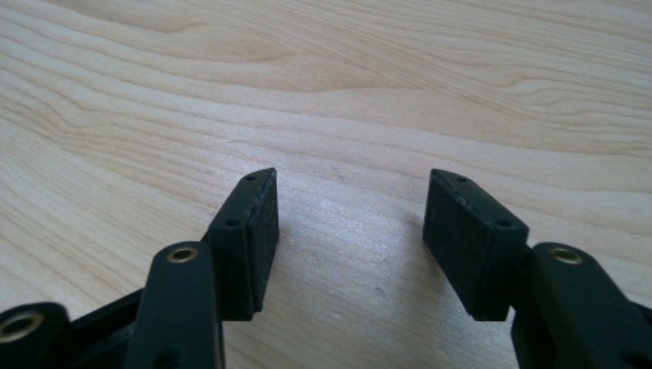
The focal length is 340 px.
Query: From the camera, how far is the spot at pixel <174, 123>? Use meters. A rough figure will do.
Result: 0.13
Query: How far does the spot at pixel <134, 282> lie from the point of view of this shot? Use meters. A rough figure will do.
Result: 0.10
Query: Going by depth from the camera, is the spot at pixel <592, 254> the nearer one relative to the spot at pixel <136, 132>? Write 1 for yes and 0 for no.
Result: 1
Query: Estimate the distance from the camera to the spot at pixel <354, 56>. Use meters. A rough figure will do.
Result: 0.15
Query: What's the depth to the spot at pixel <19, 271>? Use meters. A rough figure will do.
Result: 0.10
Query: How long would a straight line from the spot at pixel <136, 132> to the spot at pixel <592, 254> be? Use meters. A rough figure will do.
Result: 0.17
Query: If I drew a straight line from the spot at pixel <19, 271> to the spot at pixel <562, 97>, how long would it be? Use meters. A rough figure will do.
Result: 0.21
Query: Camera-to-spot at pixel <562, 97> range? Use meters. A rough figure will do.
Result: 0.14
